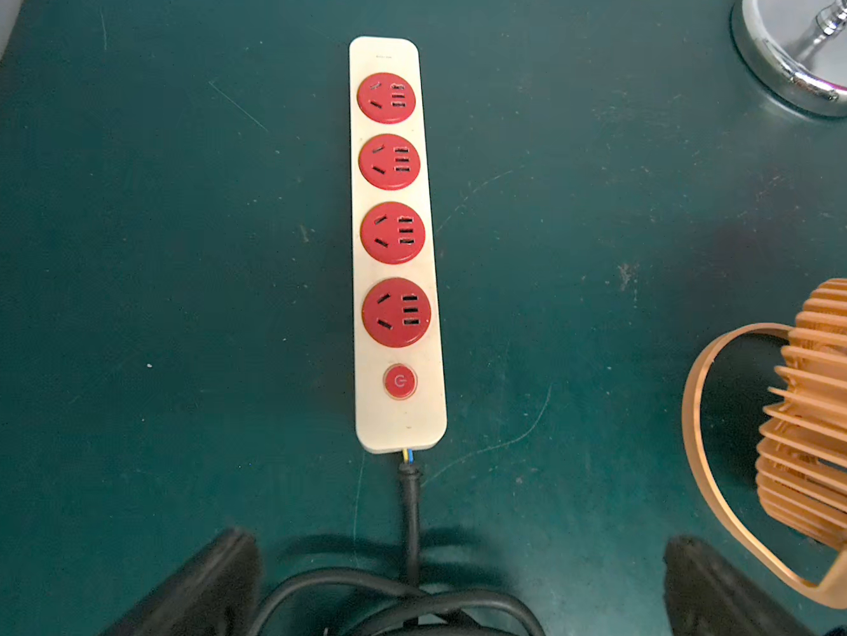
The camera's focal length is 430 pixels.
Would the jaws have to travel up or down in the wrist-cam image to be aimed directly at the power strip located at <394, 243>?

Up.

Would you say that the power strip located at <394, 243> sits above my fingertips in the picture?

Yes.

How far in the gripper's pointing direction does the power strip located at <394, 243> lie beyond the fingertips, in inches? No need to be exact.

6 inches.

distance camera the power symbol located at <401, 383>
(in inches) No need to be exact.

8 inches.

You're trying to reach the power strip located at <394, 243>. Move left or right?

Left.

